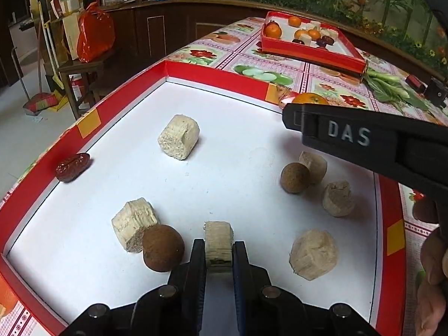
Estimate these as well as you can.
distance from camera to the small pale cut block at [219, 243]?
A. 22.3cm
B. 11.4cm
B. 11.4cm
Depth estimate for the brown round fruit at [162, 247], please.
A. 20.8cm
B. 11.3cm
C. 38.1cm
B. 11.3cm
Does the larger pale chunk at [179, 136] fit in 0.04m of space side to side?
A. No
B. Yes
B. Yes
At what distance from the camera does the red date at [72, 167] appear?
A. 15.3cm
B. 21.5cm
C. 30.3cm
A. 15.3cm
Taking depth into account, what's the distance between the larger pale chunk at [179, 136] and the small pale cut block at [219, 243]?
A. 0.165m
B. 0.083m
B. 0.083m
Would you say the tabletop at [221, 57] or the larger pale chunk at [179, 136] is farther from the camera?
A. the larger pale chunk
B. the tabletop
B. the tabletop
